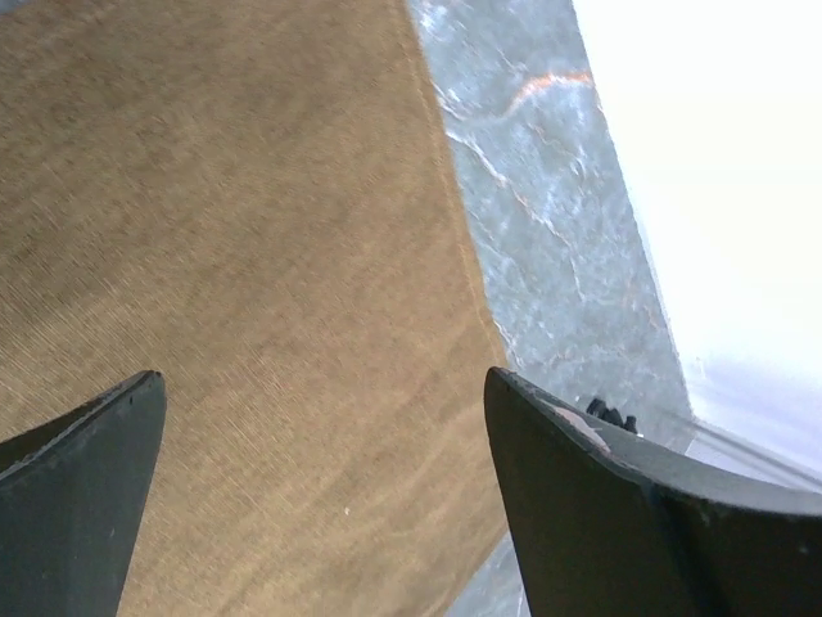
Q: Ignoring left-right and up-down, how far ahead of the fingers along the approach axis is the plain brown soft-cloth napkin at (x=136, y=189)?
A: 53 mm
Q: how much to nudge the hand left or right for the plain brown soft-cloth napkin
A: Left 55 mm
